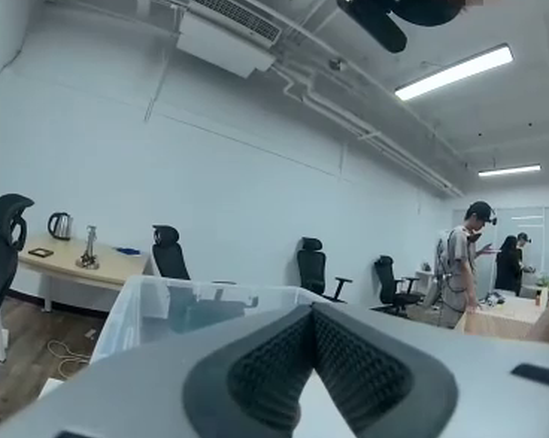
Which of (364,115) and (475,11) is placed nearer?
(475,11)

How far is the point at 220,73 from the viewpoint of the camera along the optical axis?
2364mm

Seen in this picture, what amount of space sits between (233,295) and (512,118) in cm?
494.1

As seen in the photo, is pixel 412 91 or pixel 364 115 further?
pixel 364 115

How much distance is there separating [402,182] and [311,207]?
2.217 m

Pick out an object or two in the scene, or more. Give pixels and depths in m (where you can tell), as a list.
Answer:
- black chair [170,252]: 1.853 m
- desk [91,277]
- kettle [58,225]

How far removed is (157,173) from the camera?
217.4cm

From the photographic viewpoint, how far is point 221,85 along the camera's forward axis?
93.90 inches

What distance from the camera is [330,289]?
123.66 inches

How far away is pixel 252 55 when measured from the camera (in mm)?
1912

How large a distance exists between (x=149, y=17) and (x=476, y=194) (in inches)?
267.34

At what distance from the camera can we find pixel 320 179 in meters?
3.017

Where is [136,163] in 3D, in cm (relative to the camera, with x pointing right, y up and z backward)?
(-138.3, 51.9, -207.5)

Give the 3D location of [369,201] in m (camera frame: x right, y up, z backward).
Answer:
(1.534, 0.262, -3.442)

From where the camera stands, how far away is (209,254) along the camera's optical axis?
243.1 cm

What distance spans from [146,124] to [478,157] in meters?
6.241

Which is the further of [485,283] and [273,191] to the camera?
[485,283]

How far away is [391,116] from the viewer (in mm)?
3320
